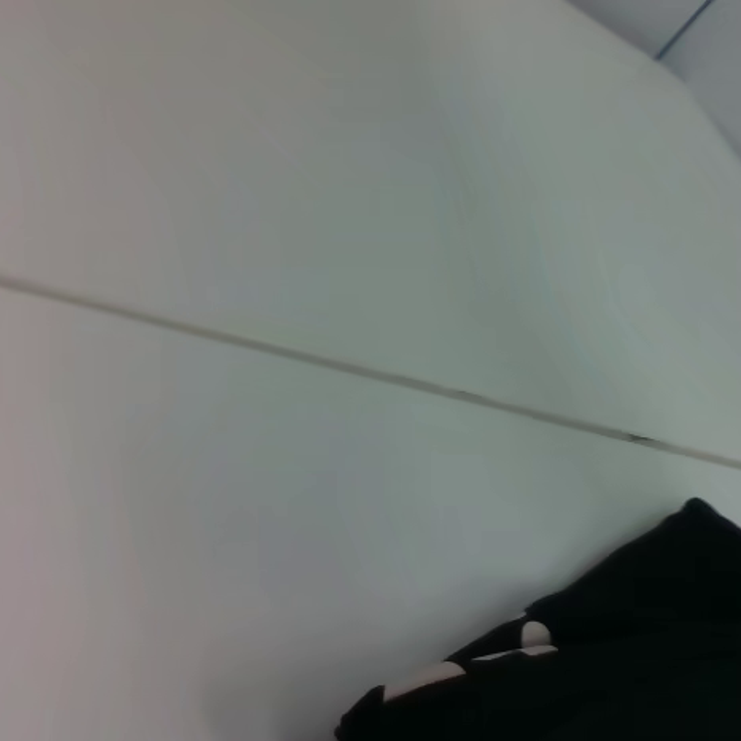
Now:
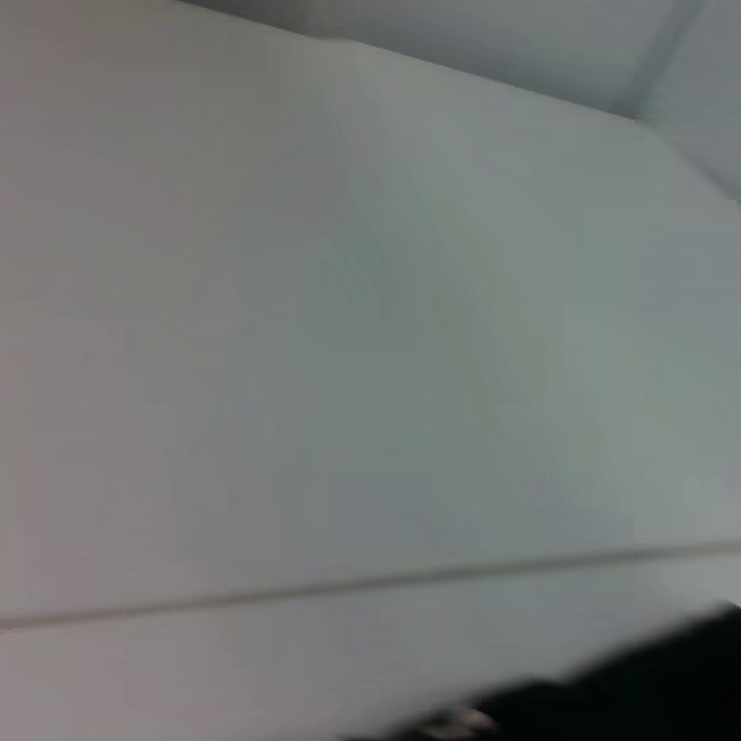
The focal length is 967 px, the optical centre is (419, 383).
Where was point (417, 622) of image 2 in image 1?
[439, 426]
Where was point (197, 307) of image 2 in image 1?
[277, 96]
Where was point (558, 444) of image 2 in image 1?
[583, 327]
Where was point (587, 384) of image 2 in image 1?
[616, 287]
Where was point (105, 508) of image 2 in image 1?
[176, 234]
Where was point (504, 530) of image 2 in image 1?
[525, 380]
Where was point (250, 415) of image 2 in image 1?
[314, 205]
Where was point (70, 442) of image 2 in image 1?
[150, 169]
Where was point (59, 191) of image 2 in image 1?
out of view
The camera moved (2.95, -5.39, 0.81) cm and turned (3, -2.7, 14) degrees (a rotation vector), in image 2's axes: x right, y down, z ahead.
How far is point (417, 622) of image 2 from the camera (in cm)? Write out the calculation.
Match in image 1: (439, 426)
Lens distortion: small
With the camera's turn undone = (439, 426) rotated by (-3, 2.7, -14) degrees = (500, 465)
Shift in y = 465 − 622 = -157 px
Pixels from centre = 465 − 383 = 82 px
Depth = (focal length × move down − pixels from centre × move ahead) ÷ shift = (967 × (-5.39) − 82 × 0.81) ÷ (-157) = (-5212.13 − 66.42) ÷ (-157) = -5278.55 ÷ (-157) = 33.6 cm
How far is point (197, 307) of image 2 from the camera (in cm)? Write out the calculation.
Match in image 1: (277, 96)
Lens distortion: small
With the camera's turn undone = (277, 96) rotated by (-3, 2.7, -14) degrees = (267, 188)
Shift in y = 188 − 307 = -119 px
Pixels from centre = 188 − 383 = -195 px
Depth = (focal length × move down − pixels from centre × move ahead) ÷ shift = (967 × (-5.39) − (-195) × 0.81) ÷ (-119) = (-5212.13 − (-157.95)) ÷ (-119) = -5054.18 ÷ (-119) = 42.5 cm
